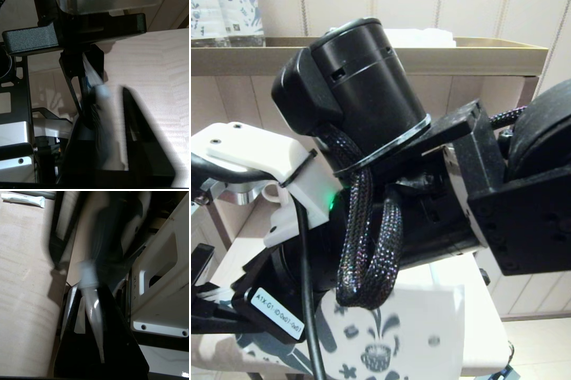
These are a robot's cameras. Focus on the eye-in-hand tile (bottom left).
Euclidean the point at 3,260–the small white tube near 23,199:
120 millimetres
relative depth the small white tube near 23,199 wrt the point at 22,366:
88 millimetres
depth reading for the point at 9,359:
195 millimetres
